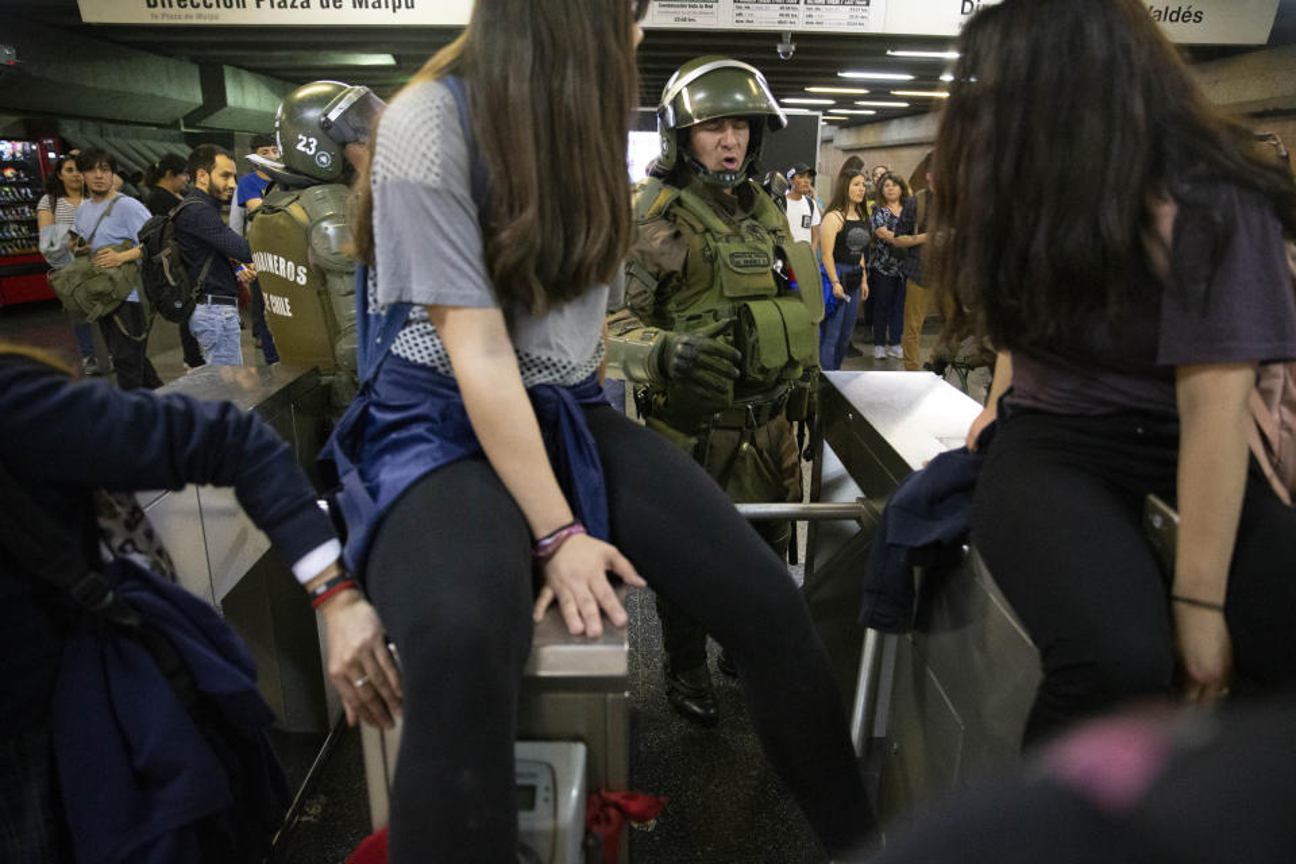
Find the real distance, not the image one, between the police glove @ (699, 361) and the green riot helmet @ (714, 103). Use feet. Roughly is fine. 2
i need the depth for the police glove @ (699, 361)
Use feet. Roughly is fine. 8
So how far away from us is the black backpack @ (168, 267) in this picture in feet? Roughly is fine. 16
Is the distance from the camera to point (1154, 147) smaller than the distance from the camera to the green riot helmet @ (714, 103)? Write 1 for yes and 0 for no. 1
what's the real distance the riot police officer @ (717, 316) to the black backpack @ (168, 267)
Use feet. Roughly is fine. 11
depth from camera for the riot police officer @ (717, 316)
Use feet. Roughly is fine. 9
